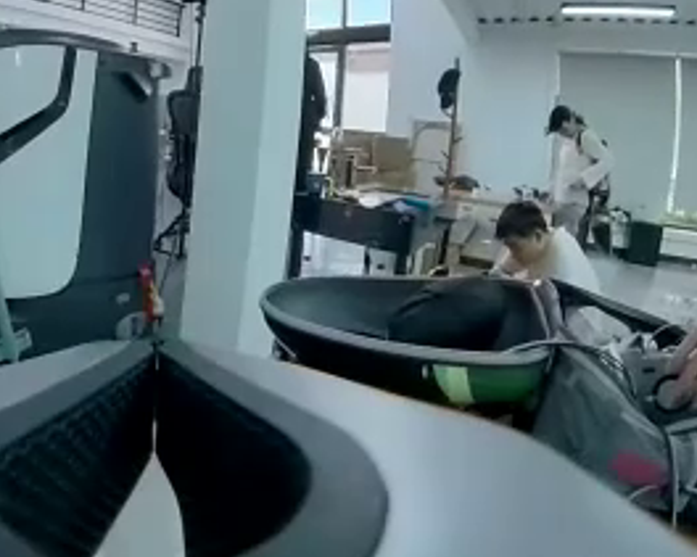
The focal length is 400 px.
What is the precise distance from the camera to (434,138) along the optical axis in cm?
547.3

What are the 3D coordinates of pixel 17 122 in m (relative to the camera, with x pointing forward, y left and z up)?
(0.738, 0.845, 0.374)

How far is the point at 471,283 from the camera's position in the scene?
0.607m

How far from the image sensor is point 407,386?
1.796 feet

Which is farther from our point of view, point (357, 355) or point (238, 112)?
point (238, 112)

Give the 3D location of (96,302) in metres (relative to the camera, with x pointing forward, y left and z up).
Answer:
(1.107, 0.757, -0.118)

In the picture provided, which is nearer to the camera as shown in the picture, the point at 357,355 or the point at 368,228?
the point at 357,355

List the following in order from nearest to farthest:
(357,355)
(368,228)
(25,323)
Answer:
(357,355) < (25,323) < (368,228)

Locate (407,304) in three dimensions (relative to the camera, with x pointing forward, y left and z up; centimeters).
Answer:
(60.1, -8.1, -3.6)

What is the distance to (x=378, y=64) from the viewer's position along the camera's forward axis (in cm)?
583.5

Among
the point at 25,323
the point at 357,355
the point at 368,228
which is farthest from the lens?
the point at 368,228

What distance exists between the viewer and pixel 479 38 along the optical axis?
15.837 feet

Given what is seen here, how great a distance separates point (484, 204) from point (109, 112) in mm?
2936

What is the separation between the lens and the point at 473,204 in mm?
3297

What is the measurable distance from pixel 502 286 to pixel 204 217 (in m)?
0.824

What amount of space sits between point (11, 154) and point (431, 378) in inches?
42.05

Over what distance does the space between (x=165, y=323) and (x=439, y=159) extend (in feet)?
15.594

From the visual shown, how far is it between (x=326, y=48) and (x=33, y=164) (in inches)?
248.93

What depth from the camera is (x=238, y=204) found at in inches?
42.39

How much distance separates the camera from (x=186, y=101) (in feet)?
6.563

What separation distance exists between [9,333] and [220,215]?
0.653 m

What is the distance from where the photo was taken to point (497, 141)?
5087 mm
